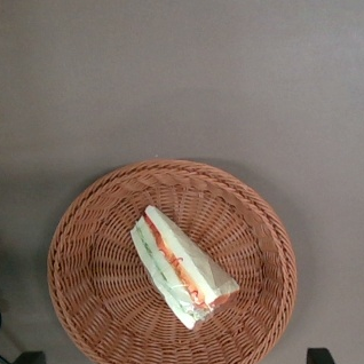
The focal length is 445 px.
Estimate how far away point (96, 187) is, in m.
0.501
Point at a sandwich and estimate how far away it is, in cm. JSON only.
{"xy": [180, 267], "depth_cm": 47.7}
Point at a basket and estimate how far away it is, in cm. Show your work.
Position in the image: (94, 305)
Edges: (47, 275), (295, 275)
Size in the image = 295 - 47 = 248 px
True size ≈ 29.2 cm
Distance = focal length * true size / size in the image = 445 * 29.2 / 248 = 52.4 cm
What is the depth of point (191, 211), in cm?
54.5
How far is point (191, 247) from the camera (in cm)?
50.2
